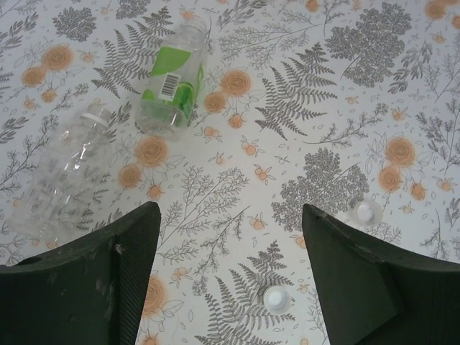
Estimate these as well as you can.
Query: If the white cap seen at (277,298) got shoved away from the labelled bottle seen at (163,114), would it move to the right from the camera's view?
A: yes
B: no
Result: A
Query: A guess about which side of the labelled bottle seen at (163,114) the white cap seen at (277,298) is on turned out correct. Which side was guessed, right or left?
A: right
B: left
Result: A
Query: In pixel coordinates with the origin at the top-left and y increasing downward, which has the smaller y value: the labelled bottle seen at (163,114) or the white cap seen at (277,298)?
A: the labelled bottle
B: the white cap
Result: A
